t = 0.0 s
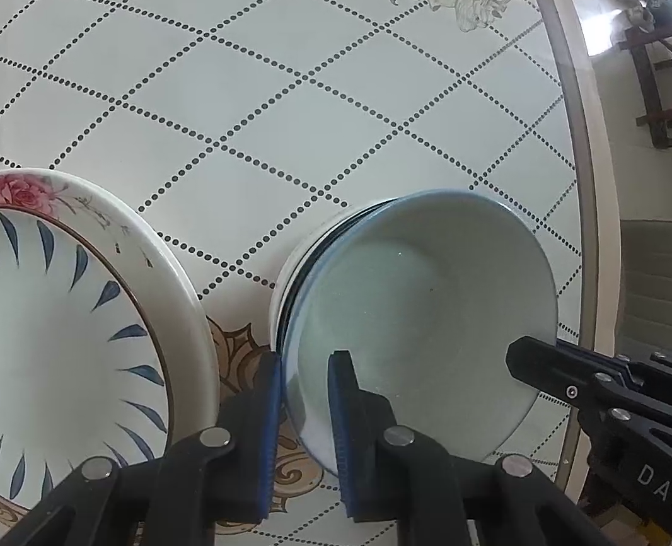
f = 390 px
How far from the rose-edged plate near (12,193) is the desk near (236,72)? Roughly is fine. 5 inches
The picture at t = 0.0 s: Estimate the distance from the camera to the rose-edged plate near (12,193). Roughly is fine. 5 inches
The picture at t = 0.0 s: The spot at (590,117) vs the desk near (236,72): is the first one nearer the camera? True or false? false
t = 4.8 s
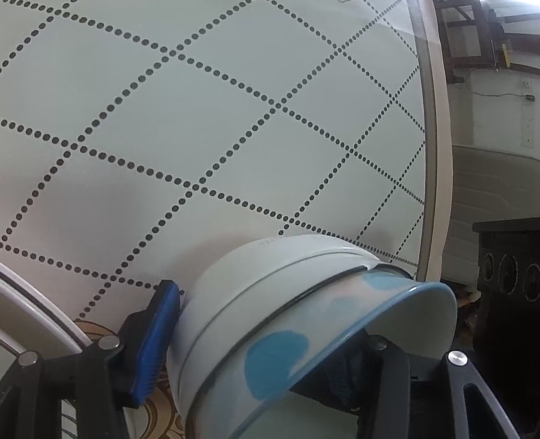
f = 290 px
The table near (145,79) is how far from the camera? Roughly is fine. 4 inches
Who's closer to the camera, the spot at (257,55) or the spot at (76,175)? the spot at (76,175)
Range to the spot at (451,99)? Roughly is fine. 59 inches
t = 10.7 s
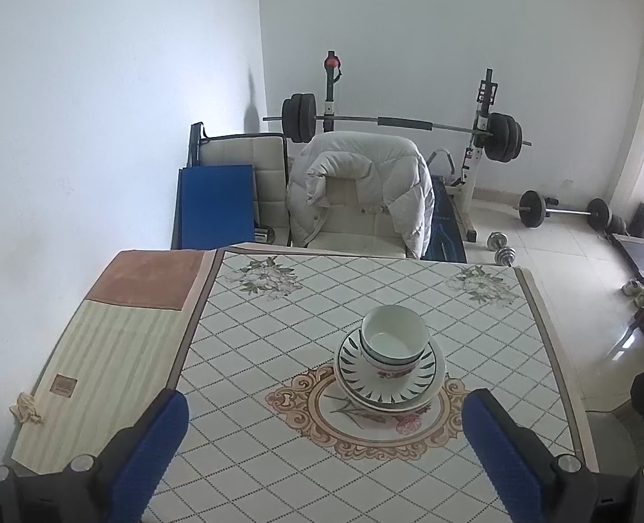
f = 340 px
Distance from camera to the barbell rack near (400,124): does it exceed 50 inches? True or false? true
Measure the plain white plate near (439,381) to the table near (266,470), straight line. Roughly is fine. 13 inches
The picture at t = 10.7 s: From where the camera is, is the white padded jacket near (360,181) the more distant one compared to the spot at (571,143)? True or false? false
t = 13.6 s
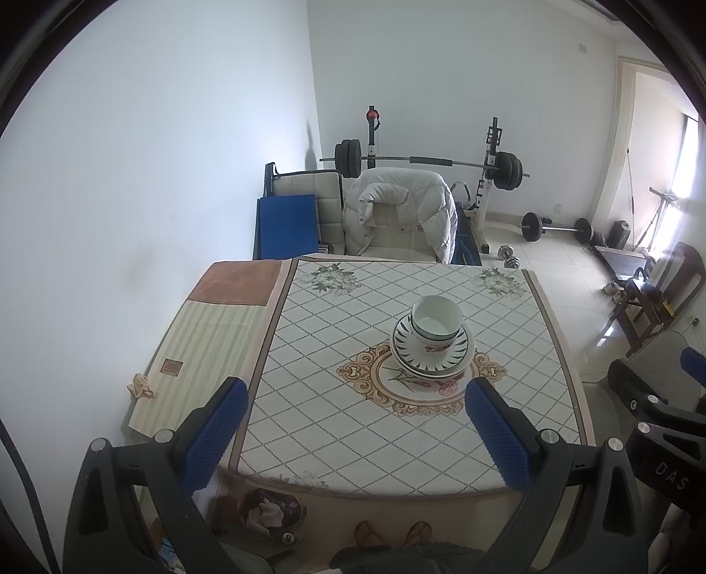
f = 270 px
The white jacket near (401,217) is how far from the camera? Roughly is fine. 51 inches
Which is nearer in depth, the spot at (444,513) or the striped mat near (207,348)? the striped mat near (207,348)
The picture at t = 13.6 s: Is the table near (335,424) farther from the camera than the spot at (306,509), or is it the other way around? the spot at (306,509)
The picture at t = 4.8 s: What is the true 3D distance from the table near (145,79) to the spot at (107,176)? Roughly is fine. 2 inches
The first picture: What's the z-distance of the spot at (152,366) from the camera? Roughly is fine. 6 inches
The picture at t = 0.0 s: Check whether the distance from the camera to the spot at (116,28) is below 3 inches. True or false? false
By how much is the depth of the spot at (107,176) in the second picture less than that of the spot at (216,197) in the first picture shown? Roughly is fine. 3 inches
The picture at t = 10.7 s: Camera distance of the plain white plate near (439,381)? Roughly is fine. 21 inches
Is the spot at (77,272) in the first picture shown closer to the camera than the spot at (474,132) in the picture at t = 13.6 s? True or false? true
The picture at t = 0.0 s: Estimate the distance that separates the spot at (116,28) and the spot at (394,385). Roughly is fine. 10 inches
